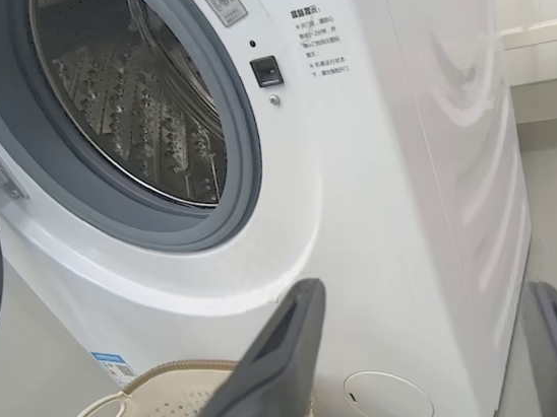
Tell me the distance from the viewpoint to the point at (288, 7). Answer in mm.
The camera is 330mm from the point at (288, 7).
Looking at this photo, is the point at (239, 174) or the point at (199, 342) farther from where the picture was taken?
I think the point at (199, 342).
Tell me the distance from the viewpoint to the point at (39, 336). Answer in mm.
That's 1162mm.
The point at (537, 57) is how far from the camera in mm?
Around 1013mm.
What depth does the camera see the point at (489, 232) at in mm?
Roughly 529mm from the viewpoint.
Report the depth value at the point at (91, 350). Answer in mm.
Close to 779mm.
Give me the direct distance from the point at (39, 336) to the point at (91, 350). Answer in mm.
The distance is about 446mm.
